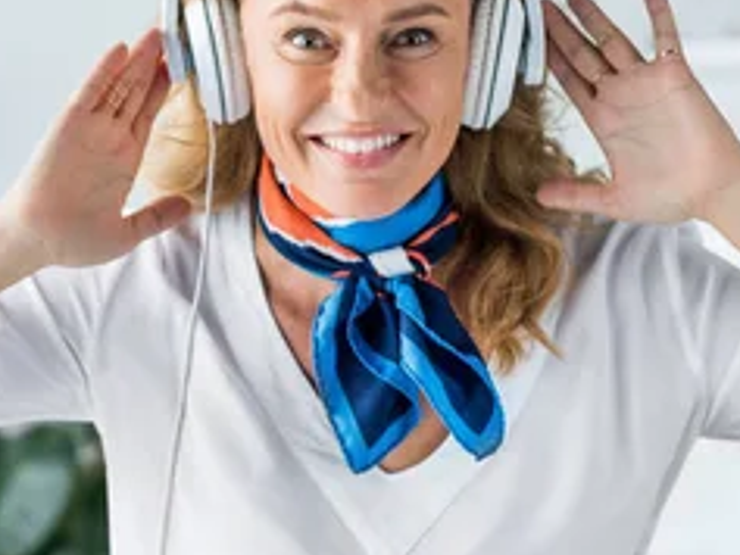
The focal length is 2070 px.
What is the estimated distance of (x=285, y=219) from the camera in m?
1.60

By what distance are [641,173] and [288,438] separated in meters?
0.33

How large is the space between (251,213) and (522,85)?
240 mm

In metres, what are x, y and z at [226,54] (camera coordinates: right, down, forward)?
(-0.11, -0.17, 1.56)

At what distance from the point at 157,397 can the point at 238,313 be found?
93mm

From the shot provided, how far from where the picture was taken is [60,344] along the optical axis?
1.65 m

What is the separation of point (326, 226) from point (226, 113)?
0.11m

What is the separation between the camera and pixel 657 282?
1.67m

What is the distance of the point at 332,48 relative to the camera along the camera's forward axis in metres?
1.55

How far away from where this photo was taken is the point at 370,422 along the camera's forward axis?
5.14 feet

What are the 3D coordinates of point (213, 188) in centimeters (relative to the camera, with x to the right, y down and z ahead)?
(-13, -7, 168)

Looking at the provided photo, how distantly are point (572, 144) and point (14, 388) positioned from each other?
71.3 inches

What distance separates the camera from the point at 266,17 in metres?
1.54

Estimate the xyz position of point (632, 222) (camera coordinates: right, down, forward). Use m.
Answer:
(0.21, -0.04, 1.68)

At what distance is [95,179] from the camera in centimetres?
156

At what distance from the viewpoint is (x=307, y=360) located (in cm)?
164

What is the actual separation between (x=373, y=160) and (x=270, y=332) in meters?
0.18

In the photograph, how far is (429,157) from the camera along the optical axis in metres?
1.57
